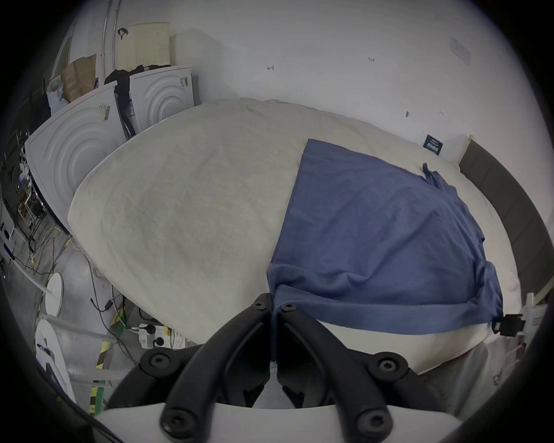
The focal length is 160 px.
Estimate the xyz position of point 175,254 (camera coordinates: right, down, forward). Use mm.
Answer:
(-136, 43, 190)

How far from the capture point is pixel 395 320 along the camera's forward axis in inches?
5.63

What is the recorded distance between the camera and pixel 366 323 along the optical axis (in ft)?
0.473

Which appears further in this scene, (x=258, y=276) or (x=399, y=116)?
(x=399, y=116)

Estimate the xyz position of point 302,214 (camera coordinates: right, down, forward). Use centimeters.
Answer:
(3.8, -1.2, 24.6)

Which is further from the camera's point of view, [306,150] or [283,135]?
[283,135]

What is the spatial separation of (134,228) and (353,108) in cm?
125.1

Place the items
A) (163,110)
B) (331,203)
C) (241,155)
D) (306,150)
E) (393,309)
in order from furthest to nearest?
(163,110) > (306,150) > (241,155) > (331,203) > (393,309)

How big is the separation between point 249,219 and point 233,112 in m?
0.629

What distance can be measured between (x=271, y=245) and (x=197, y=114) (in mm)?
784

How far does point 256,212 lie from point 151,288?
0.183m

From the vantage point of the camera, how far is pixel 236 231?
8.64 inches

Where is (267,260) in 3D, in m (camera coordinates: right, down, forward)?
(-0.012, 0.047, 0.196)

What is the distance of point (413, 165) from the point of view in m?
0.458

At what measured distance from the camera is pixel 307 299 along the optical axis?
14.7 centimetres

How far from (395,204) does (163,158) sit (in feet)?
1.830

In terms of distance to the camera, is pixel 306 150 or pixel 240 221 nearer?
pixel 240 221

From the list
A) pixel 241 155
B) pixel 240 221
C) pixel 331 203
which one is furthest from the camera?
pixel 241 155

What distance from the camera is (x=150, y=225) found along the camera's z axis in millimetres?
215

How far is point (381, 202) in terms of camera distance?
28.2 cm

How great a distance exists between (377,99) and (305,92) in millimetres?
487

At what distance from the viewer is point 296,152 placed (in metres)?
0.372

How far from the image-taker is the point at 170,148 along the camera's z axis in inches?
14.73
